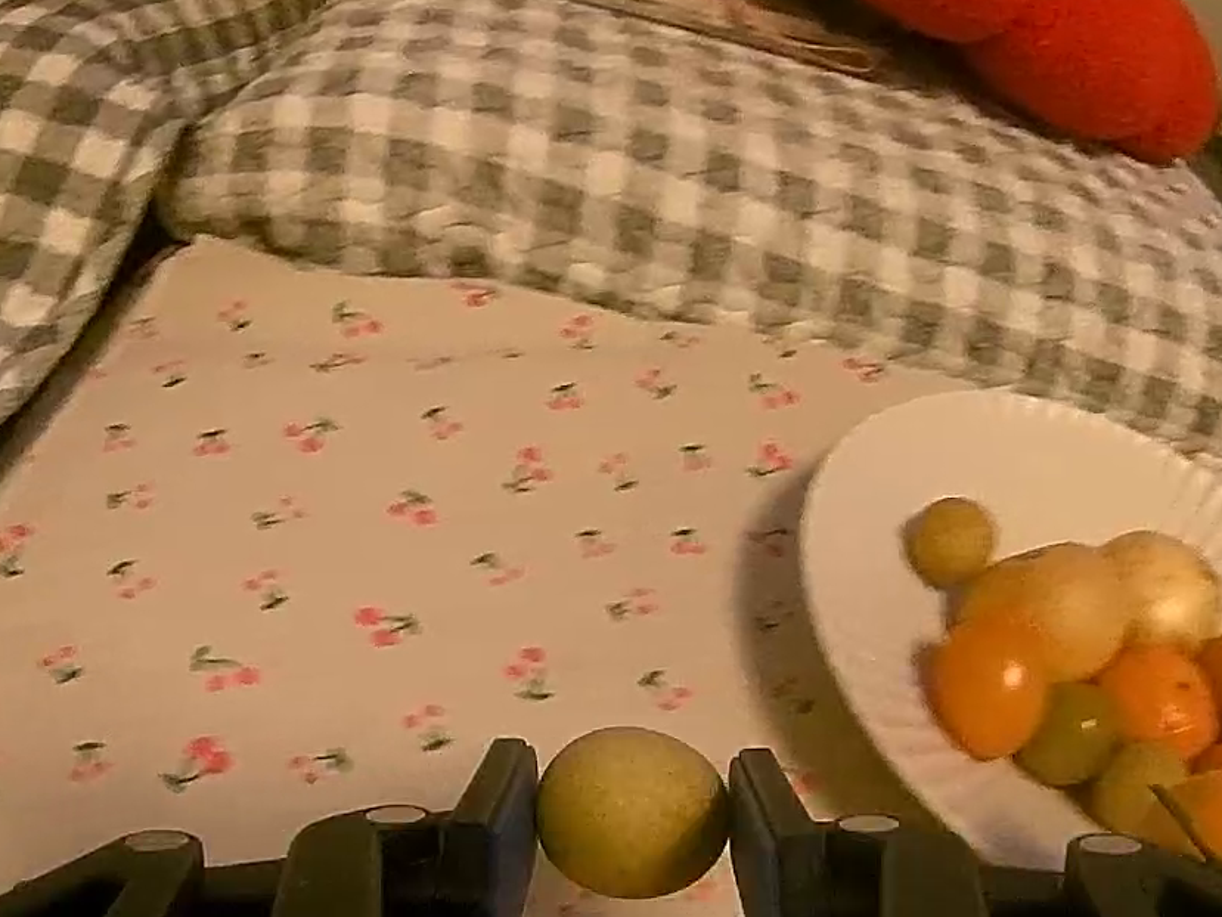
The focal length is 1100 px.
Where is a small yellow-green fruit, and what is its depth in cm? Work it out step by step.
Position in the image: (632, 806)
Endpoints: (631, 728), (631, 902)
Apparent size = 902 - 728 = 174 px
Physical size ~ 2.3 cm
Distance from the camera = focal length * physical size / apparent size = 1100 * 2.3 / 174 = 14.5 cm
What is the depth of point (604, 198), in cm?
39.5
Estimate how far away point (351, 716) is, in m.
0.269
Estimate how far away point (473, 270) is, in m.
0.406
